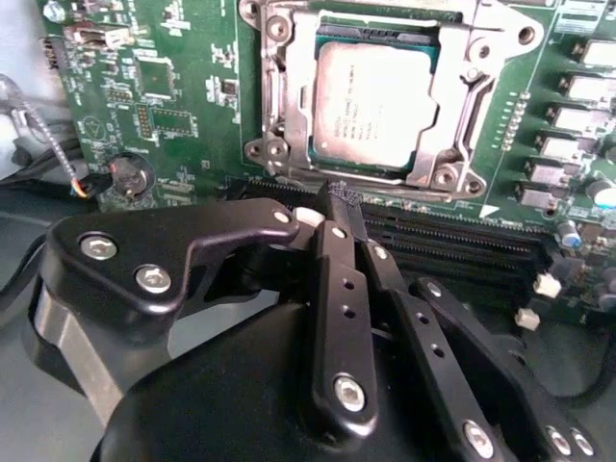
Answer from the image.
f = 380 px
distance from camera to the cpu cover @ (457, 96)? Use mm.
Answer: 132
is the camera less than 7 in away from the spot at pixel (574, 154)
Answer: Yep.
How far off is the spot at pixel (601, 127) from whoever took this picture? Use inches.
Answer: 5
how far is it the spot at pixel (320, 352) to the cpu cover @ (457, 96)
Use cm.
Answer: 11
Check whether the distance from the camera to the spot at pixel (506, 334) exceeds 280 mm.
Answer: Nope.
